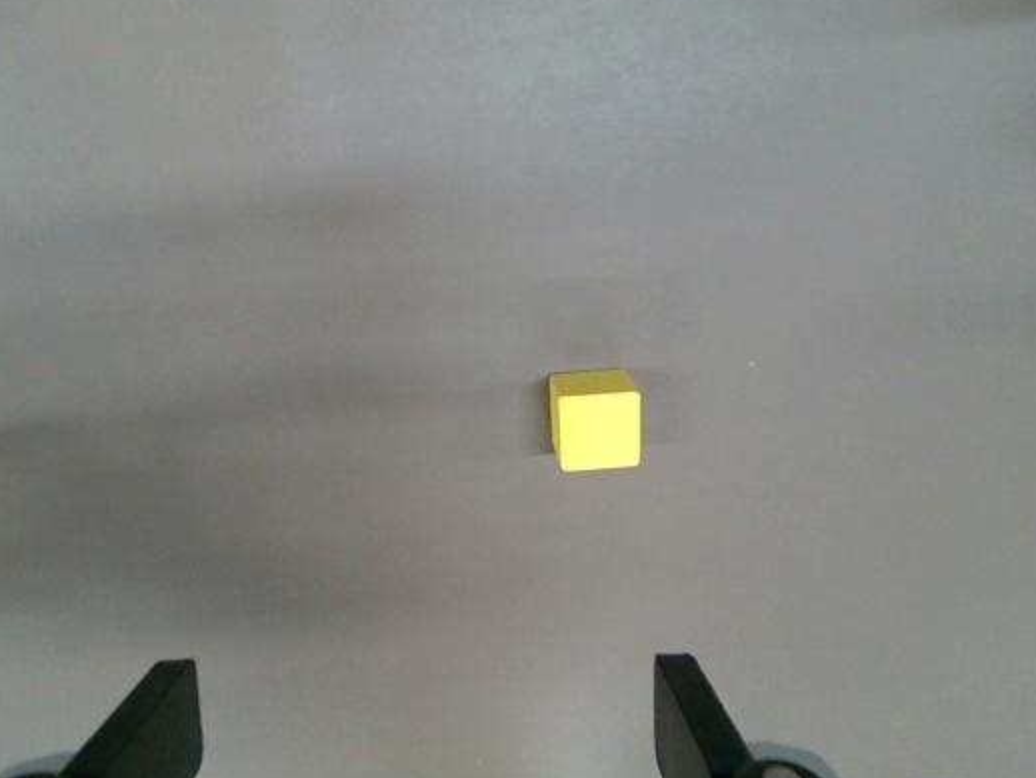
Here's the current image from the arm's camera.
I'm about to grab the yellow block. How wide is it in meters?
0.052
